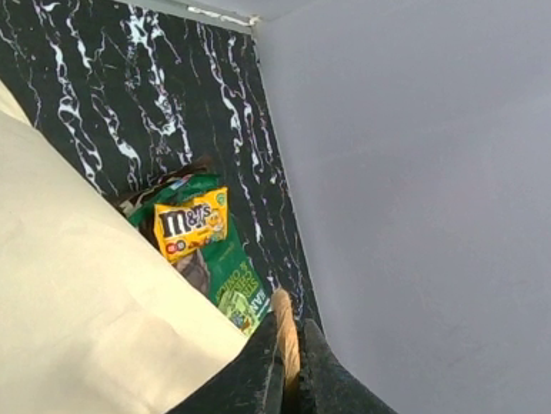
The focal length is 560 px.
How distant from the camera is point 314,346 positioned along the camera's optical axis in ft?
0.361

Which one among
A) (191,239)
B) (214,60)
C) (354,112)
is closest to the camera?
(191,239)

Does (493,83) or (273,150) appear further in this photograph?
(273,150)

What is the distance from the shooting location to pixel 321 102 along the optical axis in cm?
90.7

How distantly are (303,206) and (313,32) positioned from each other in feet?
0.906

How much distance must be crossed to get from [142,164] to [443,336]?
0.514m

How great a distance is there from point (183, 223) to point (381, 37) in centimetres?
45.8

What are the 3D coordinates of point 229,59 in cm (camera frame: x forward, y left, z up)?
(83.3, 6.6, 21.3)

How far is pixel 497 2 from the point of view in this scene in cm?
75.7

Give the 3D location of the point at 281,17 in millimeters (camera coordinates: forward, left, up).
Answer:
(934, -11, 306)

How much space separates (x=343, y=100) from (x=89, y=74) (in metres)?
0.412

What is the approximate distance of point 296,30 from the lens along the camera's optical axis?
3.034ft

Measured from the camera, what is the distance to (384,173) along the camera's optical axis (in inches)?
33.73

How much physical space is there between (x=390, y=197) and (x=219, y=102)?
292 mm

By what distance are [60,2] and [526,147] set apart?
0.590 metres

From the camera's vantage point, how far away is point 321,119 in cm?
90.8

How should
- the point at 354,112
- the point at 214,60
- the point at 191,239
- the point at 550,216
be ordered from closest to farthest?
the point at 191,239, the point at 550,216, the point at 214,60, the point at 354,112

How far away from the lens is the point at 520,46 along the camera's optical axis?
742 millimetres

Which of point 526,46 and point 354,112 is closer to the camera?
point 526,46

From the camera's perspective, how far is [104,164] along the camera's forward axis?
59.5cm

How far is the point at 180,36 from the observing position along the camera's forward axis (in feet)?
2.470

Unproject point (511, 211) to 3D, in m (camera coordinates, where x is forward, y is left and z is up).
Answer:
(0.762, -0.327, -0.007)

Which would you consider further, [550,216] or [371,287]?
[371,287]
